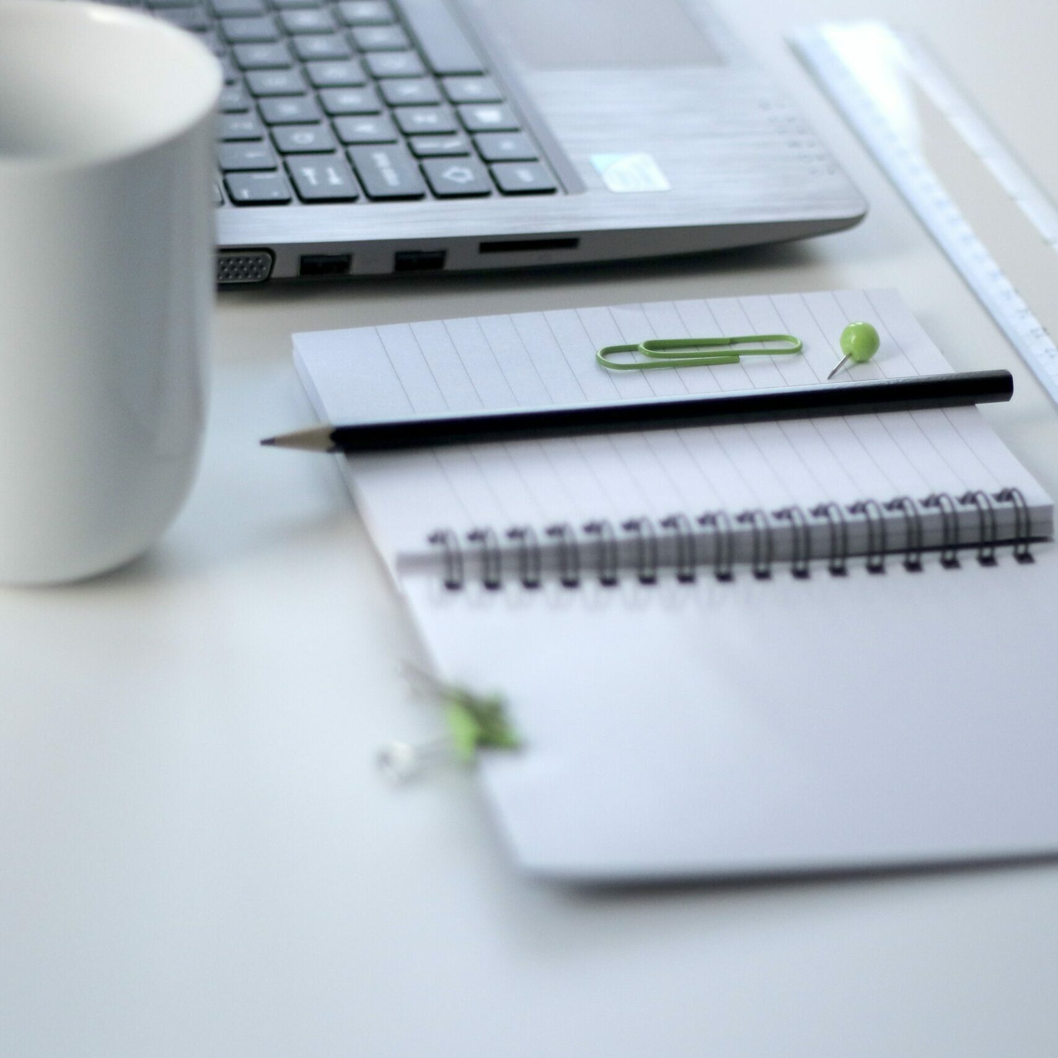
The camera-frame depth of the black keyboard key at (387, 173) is 54.4 cm.
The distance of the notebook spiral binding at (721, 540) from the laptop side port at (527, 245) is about 11.9 cm.
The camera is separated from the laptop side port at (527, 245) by 54.6 cm.
